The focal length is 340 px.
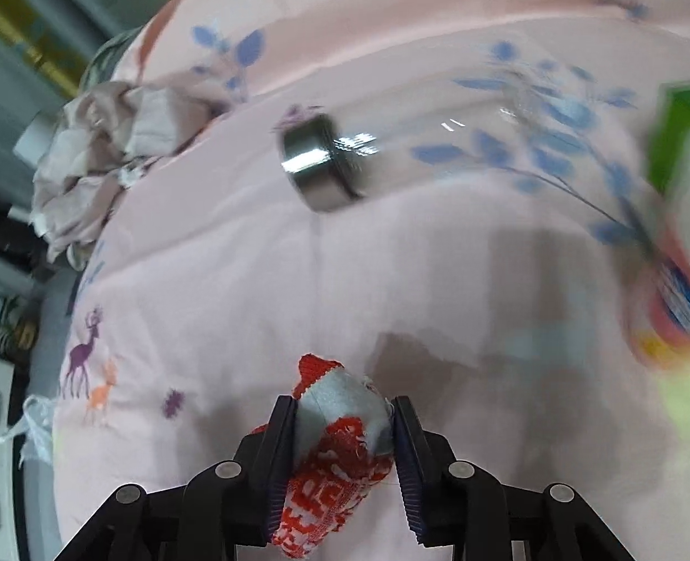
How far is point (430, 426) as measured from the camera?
151 millimetres

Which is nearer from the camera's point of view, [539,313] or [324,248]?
[539,313]

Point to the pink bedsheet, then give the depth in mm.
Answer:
(234, 270), 257 mm

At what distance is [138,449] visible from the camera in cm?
21.8

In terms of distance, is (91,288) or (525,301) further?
(91,288)

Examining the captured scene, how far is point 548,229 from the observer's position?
0.172m

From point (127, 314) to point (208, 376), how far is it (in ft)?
0.493

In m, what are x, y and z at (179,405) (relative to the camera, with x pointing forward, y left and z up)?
(0.221, 0.124, -0.090)

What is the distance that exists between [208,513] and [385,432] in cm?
6.5

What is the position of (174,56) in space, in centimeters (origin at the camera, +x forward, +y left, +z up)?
(38.2, 24.7, 33.8)

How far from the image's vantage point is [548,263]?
0.164 meters

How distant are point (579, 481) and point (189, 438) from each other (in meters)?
0.239

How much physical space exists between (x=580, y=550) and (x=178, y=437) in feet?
0.808

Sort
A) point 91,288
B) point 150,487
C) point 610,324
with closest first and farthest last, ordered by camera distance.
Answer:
point 610,324
point 150,487
point 91,288

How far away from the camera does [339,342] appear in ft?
0.635

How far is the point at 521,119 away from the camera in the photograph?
0.216 m

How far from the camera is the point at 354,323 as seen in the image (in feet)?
0.640

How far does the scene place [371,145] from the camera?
8.07 inches

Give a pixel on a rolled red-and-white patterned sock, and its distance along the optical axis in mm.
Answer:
[339, 437], 99 mm
